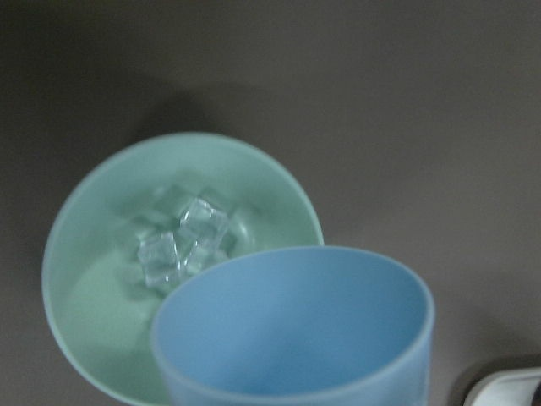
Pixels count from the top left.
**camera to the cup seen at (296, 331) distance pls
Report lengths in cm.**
16 centimetres

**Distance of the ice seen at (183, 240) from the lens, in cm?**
23 centimetres

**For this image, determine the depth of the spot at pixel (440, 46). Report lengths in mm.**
241 millimetres

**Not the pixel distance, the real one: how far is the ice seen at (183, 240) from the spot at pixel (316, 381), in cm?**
11 centimetres

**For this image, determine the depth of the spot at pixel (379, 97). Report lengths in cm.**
24 centimetres

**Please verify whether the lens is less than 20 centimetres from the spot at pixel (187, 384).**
yes

